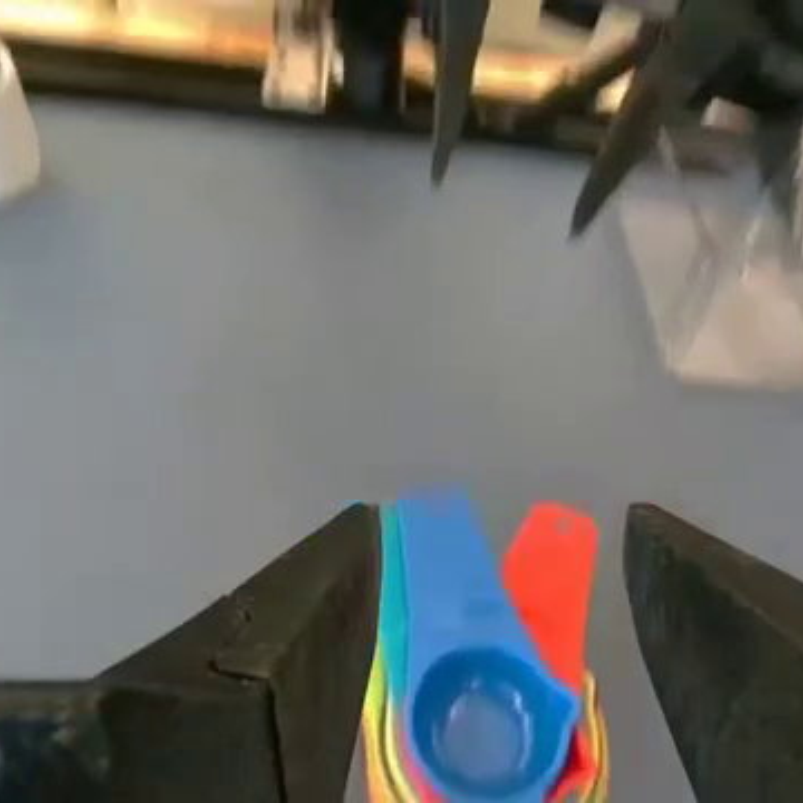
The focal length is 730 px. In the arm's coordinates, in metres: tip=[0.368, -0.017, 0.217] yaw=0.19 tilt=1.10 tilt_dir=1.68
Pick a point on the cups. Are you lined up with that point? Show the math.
Cups: pixel (476, 672)
Going straight down, the gripper lands: below the picture
Offset right in the picture ~ 0.024 m
Offset up in the picture ~ 0.040 m
Picture right, in the arm's axes = (cos(yaw), sin(yaw)) = (cos(0.19), sin(0.19)) = (0.982, 0.189)
Picture up, in the arm's axes = (-sin(yaw), cos(yaw)) = (-0.189, 0.982)
Move = offset right * picture right + offset up * picture up = 0.024 * (0.982, 0.189) + 0.040 * (-0.189, 0.982) = (0.016, 0.044) m
Target = tip + move = (0.368, -0.017) + (0.016, 0.044) = (0.384, 0.027) m
Length of the move = sqrt(0.016**2 + 0.044**2) = 0.047 m
Lined up (within 0.02 m)? 0.047 >= 0.02, so no
